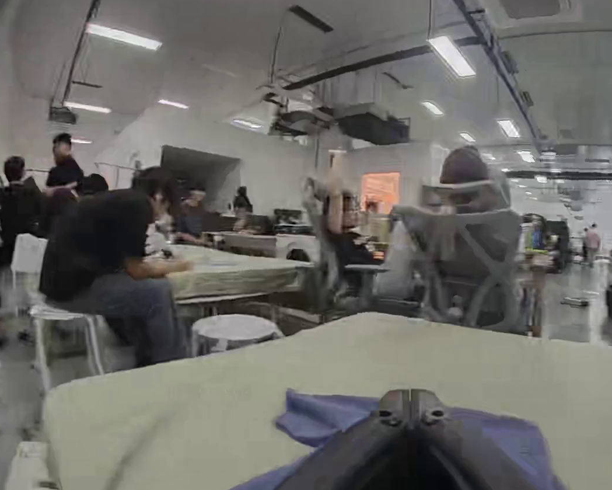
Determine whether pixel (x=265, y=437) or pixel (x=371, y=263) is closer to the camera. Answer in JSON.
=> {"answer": "pixel (x=265, y=437)"}
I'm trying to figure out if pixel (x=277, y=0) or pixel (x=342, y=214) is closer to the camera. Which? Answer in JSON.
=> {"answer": "pixel (x=342, y=214)"}
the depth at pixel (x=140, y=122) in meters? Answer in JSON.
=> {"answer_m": 5.96}
